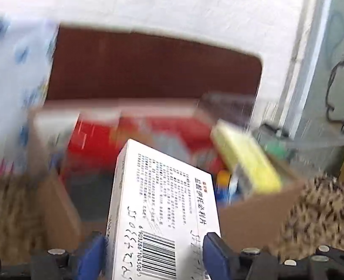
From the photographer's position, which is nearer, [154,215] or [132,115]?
[154,215]

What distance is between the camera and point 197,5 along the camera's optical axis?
606 mm

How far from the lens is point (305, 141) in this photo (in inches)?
20.54

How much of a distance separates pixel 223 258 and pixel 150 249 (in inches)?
1.48

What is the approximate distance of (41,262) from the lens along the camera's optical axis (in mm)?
87

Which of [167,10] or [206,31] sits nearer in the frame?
[167,10]

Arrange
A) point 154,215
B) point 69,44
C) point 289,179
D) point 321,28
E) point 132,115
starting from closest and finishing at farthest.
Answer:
point 154,215 → point 289,179 → point 69,44 → point 132,115 → point 321,28

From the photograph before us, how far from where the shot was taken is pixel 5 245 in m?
0.32

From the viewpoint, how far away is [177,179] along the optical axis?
171 mm

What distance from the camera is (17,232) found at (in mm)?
346

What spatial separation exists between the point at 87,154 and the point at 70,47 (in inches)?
8.70

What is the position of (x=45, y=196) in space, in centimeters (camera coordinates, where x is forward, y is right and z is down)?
(33.0, -14.2, 6.2)

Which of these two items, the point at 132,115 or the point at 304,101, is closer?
the point at 132,115

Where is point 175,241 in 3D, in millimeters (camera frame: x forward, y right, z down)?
(143, 2, 48)

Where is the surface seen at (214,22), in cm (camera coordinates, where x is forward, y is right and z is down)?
(65.1, 9.5, -25.7)

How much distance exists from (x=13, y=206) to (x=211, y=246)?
35.3cm

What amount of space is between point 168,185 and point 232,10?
2.011 ft

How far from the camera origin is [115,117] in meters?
0.49

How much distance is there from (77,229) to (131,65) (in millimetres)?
362

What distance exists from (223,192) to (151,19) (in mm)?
365

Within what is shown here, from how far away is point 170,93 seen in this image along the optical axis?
598 millimetres

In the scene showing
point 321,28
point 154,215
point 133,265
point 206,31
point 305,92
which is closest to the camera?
point 133,265

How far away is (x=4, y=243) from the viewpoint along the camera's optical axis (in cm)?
32.0
